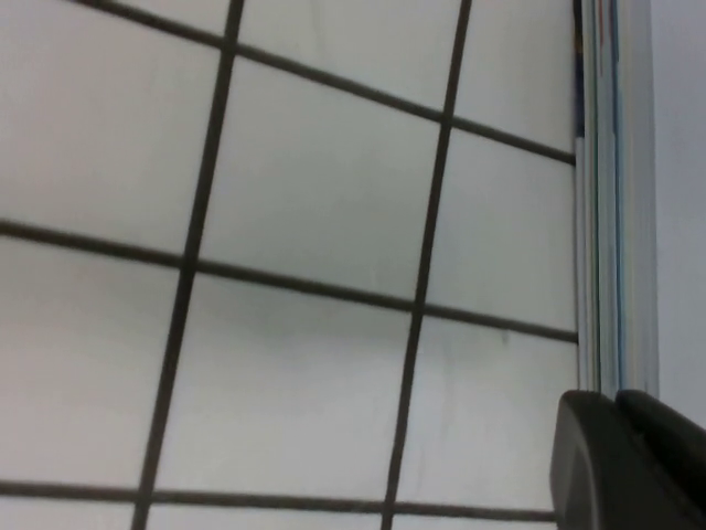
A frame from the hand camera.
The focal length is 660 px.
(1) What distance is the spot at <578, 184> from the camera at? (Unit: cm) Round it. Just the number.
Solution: 20
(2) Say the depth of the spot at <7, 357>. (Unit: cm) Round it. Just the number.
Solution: 13
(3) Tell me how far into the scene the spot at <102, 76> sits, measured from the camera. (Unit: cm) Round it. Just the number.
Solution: 14
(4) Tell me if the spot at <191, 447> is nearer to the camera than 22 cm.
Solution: yes
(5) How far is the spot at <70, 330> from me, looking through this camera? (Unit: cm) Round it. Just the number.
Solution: 13
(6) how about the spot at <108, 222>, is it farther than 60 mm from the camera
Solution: yes
